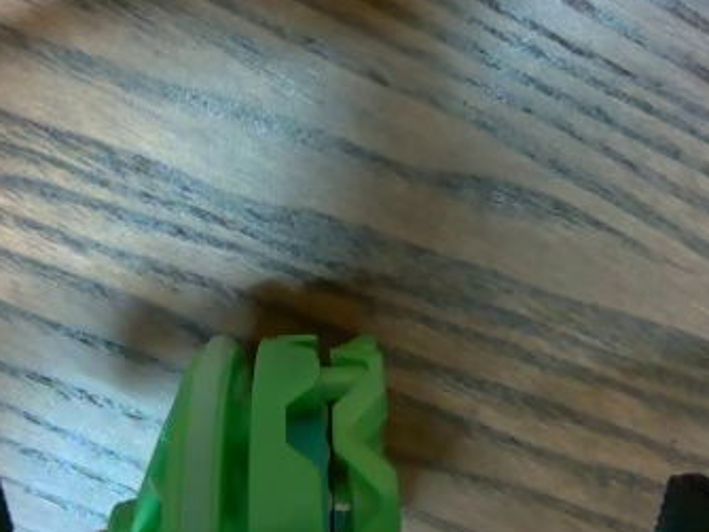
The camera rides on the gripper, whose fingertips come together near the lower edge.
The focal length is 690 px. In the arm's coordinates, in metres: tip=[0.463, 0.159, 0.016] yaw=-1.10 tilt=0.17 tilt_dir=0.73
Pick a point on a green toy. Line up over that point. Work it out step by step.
Green toy: at (255, 530)
Where the gripper would land: (326, 437)
Error right in the picture ≈ -0.006 m
Error up in the picture ≈ 0.015 m, ignoring height (the point only appears below the landing spot because of the viewpoint)
Picture right, in the arm's axes = (cos(yaw), sin(yaw)) = (cos(-1.10), sin(-1.10)) = (0.454, -0.891)
Picture up, in the arm's axes = (-sin(yaw), cos(yaw)) = (0.891, 0.454)
Move = error right × picture right + error up × picture up = -0.006 × (0.454, -0.891) + 0.015 × (0.891, 0.454) = (0.011, 0.012) m
New position = tip + move = (0.463, 0.159) + (0.011, 0.012) = (0.474, 0.171) m
Distance to move = √(0.011² + 0.012²) = 0.016 m
Lined up already (within 0.02 m)? 0.016 < 0.02, so yes
